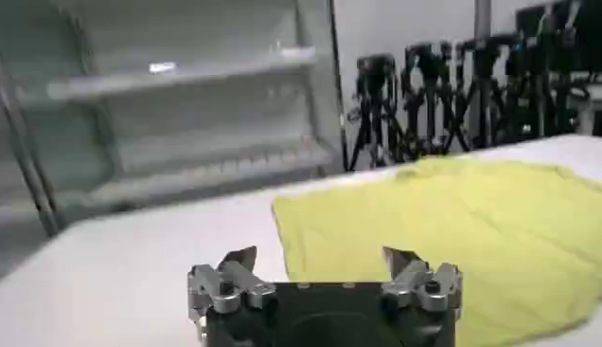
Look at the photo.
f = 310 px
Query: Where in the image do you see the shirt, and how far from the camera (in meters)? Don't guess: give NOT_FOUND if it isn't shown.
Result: <442, 236>, 0.414 m
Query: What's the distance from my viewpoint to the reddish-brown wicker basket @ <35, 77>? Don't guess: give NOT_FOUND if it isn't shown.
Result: NOT_FOUND
